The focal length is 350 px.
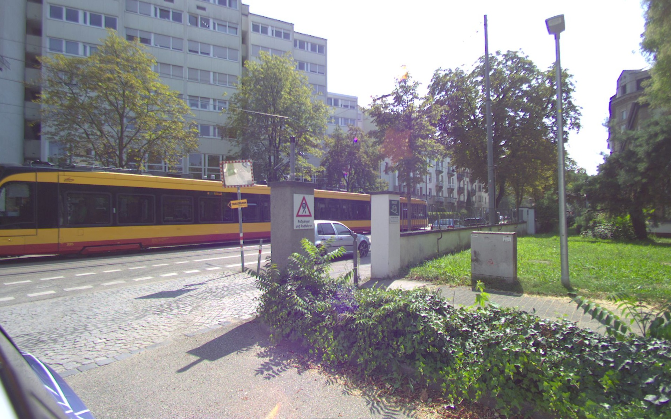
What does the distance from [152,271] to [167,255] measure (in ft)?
13.8

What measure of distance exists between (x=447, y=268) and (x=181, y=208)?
499 inches

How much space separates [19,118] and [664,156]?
41.5 meters

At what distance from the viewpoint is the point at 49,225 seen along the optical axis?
12502 mm

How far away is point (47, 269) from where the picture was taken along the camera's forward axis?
10.9 meters

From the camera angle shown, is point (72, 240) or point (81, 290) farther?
point (72, 240)

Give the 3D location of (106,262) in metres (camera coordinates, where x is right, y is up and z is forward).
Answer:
(-8.11, -1.92, 12.66)

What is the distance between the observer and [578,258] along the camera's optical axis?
9.07 m

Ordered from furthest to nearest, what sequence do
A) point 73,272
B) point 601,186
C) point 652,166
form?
point 601,186 > point 652,166 > point 73,272

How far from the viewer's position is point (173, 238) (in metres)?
15.8

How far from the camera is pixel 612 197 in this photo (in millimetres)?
15980

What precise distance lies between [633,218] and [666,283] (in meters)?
13.5

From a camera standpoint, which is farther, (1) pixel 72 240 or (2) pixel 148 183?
(2) pixel 148 183

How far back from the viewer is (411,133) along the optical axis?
17076mm

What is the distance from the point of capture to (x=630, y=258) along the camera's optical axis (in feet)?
29.2

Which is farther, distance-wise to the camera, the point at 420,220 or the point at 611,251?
the point at 611,251

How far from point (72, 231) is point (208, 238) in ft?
18.3

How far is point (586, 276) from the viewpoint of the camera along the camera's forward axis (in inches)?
272

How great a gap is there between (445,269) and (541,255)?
4.33 meters

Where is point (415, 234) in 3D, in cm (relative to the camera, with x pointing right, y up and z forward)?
(210, -62, 862)

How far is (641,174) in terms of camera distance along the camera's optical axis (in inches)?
577

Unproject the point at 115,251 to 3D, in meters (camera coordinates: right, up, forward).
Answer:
(-8.65, -1.68, 14.04)

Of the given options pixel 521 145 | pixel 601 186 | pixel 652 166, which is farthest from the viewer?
pixel 521 145
